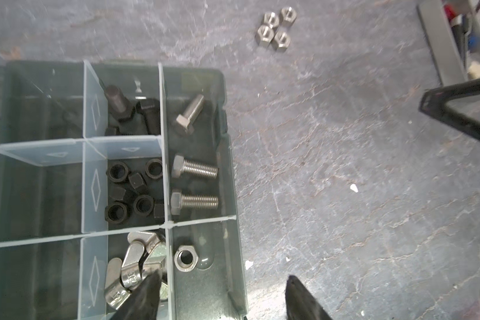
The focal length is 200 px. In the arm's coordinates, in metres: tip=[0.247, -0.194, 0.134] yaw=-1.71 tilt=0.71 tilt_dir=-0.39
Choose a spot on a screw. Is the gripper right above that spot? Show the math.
Screw: at (184, 165)
Going straight down, the gripper lands at: (196, 248)
Error right in the picture ≈ -0.017 m
Error up in the picture ≈ 0.082 m
Picture right, in the arm's axes = (cos(yaw), sin(yaw)) = (cos(-1.71), sin(-1.71)) = (-0.139, -0.990)
Picture up, in the arm's axes = (-sin(yaw), cos(yaw)) = (0.990, -0.139)
Move = error right * picture right + error up * picture up = -0.017 * (-0.139, -0.990) + 0.082 * (0.990, -0.139) = (0.084, 0.005) m
New position = tip + move = (0.247, -0.194) + (0.084, 0.005) = (0.331, -0.189) m
Length of the move = sqrt(0.084^2 + 0.005^2) = 0.084 m
Lined up (within 0.02 m)? 0.084 >= 0.02, so no
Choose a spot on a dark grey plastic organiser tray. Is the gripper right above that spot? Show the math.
Dark grey plastic organiser tray: at (48, 110)
Going straight down, the gripper lands at: (196, 248)
Error right in the picture ≈ -0.165 m
Error up in the picture ≈ 0.137 m
Picture right, in the arm's axes = (cos(yaw), sin(yaw)) = (cos(-1.71), sin(-1.71)) = (-0.139, -0.990)
Picture up, in the arm's axes = (-sin(yaw), cos(yaw)) = (0.990, -0.139)
Move = error right * picture right + error up * picture up = -0.165 * (-0.139, -0.990) + 0.137 * (0.990, -0.139) = (0.159, 0.144) m
New position = tip + move = (0.247, -0.194) + (0.159, 0.144) = (0.406, -0.050) m
Length of the move = sqrt(0.159^2 + 0.144^2) = 0.215 m
Lined up (within 0.02 m)? 0.215 >= 0.02, so no
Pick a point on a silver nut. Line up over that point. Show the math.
Silver nut: at (289, 15)
Going straight down, the gripper lands at: (196, 248)
Error right in the picture ≈ 0.135 m
Error up in the picture ≈ 0.318 m
Picture right, in the arm's axes = (cos(yaw), sin(yaw)) = (cos(-1.71), sin(-1.71)) = (-0.139, -0.990)
Picture up, in the arm's axes = (-sin(yaw), cos(yaw)) = (0.990, -0.139)
Move = error right * picture right + error up * picture up = 0.135 * (-0.139, -0.990) + 0.318 * (0.990, -0.139) = (0.296, -0.178) m
New position = tip + move = (0.247, -0.194) + (0.296, -0.178) = (0.543, -0.372) m
Length of the move = sqrt(0.296^2 + (-0.178)^2) = 0.345 m
Lined up to begin with (within 0.02 m)? 0.345 >= 0.02, so no
